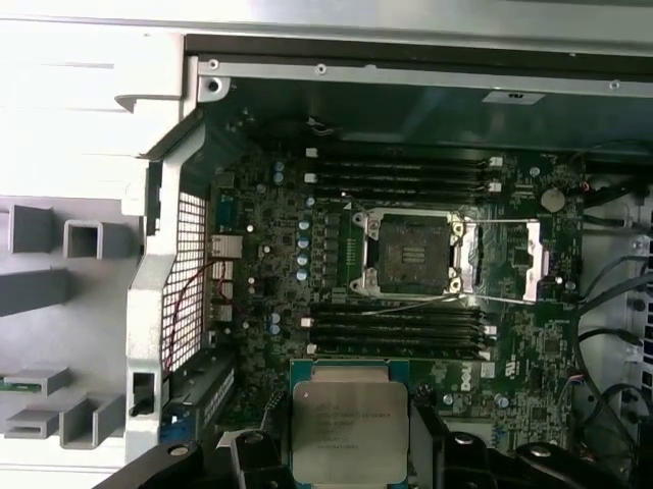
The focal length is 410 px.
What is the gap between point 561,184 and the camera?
0.338 meters

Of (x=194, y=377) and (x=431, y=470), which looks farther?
(x=194, y=377)

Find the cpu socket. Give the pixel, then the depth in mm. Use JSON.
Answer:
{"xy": [413, 254], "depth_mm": 336}

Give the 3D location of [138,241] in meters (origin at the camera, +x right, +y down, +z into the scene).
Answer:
(-0.164, -0.007, 0.353)

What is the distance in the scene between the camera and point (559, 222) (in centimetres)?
33.9

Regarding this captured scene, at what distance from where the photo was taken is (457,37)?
35.2 cm

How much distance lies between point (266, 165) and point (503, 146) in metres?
0.196

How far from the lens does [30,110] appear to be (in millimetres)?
352

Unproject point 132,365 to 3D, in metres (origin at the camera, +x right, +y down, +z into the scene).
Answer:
(-0.090, 0.054, 0.187)

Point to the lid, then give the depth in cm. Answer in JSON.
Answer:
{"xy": [535, 262], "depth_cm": 28.6}

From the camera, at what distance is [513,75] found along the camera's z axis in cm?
18.6

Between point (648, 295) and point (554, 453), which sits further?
point (648, 295)

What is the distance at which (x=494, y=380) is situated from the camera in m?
0.340

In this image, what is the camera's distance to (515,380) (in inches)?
13.40

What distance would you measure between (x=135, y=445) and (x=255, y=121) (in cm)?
21.2

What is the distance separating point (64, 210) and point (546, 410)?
0.450m

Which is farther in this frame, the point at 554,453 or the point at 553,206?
the point at 553,206

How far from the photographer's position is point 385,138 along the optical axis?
1.051 feet

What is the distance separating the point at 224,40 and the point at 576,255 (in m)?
0.318
